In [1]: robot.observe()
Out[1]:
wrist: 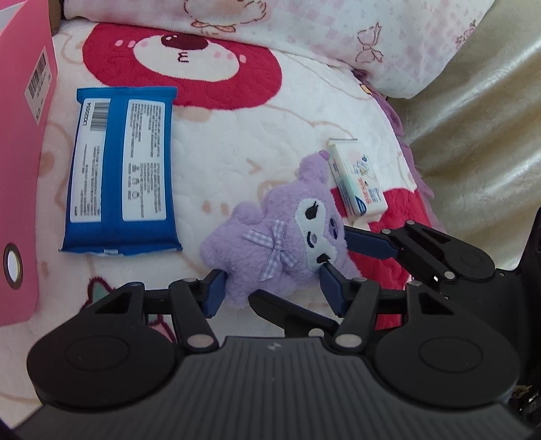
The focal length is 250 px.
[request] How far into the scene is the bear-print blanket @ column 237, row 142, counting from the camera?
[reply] roughly 205mm
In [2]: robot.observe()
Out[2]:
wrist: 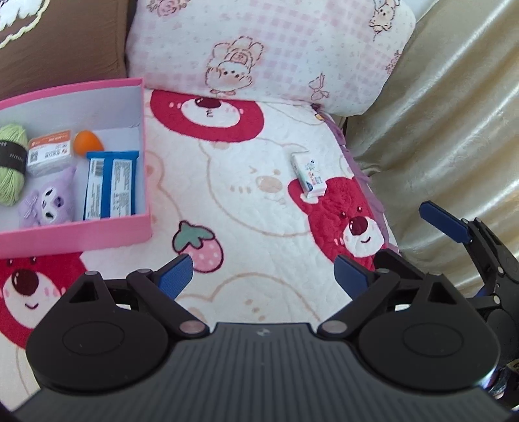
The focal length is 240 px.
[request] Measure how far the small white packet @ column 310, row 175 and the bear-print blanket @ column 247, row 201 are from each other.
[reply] roughly 128mm
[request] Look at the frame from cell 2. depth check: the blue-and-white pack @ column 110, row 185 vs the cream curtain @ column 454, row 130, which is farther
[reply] the cream curtain
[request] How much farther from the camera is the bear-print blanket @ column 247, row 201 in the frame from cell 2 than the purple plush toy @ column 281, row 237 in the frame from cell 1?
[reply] 238mm
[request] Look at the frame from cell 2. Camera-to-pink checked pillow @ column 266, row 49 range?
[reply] roughly 385mm
